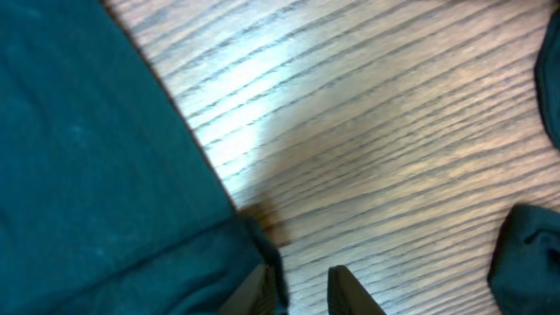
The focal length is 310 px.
How far is the fabric seen at 131,250 in front of your fingers, counting only the direction they point?
a: 61 mm
b: 89 mm
=> a
Whether the fabric seen at 131,250 is to the gripper's right.
a: No
b: Yes
=> a
